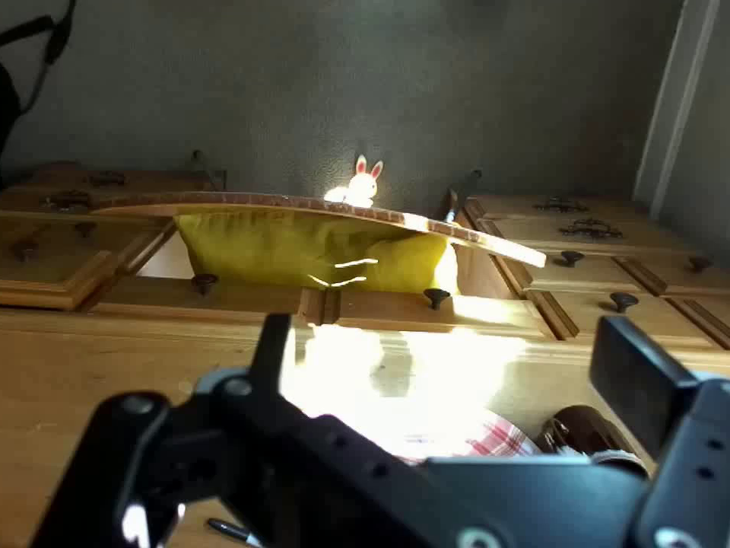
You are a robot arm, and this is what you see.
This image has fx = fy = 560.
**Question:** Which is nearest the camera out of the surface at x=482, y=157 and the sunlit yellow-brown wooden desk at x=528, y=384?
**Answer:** The sunlit yellow-brown wooden desk at x=528, y=384.

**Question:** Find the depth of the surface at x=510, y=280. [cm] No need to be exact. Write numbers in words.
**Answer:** Sixty-nine centimetres.

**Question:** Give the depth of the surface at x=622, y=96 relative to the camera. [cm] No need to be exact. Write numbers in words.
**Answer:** One hundred eight centimetres.

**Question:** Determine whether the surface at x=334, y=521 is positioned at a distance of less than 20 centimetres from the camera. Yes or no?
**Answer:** Yes.

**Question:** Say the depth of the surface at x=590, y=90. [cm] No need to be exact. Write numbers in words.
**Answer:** One hundred eight centimetres.

